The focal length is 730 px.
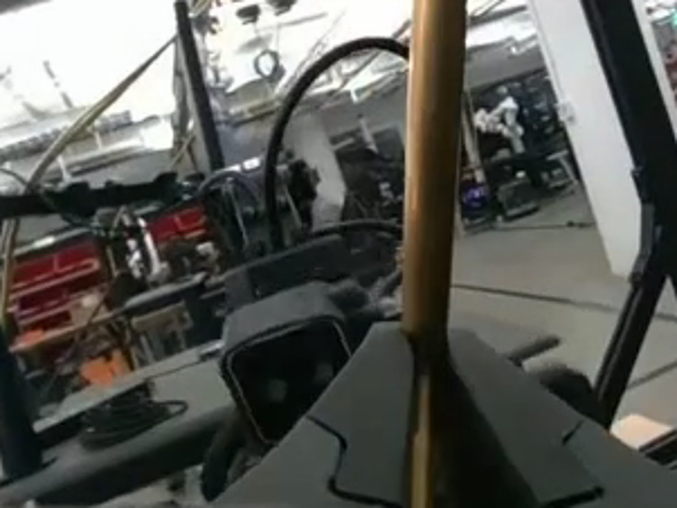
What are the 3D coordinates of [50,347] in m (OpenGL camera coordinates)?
(-2.017, -0.652, -5.178)

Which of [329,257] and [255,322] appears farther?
[329,257]

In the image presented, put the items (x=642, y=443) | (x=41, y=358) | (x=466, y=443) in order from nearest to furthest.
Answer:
(x=466, y=443) → (x=642, y=443) → (x=41, y=358)

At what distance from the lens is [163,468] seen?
0.946 metres

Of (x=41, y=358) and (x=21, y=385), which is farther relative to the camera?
(x=41, y=358)

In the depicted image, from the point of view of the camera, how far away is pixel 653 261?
0.663m

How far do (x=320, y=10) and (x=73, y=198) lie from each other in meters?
4.702

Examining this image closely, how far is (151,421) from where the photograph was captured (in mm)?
998

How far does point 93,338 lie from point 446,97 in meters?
5.381

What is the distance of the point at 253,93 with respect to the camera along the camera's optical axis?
5.704 m

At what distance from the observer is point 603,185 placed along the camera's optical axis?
448.9cm

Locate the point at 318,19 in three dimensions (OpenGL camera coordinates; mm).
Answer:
(-150, 1777, -5448)

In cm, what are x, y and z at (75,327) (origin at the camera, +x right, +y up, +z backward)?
(-185.3, -51.2, -520.1)

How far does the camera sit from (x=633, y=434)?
777mm

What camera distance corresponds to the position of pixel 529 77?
602.6cm

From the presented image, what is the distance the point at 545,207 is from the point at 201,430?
5700 mm

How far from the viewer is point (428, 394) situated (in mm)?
91

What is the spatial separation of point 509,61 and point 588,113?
1775mm

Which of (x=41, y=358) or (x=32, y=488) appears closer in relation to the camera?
(x=32, y=488)

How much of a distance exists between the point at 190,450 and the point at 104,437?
0.420 feet

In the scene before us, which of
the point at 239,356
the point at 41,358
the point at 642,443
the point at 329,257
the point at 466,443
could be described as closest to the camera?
the point at 466,443

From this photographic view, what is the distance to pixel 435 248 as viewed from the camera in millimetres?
94

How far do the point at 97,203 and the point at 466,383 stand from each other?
1.104m
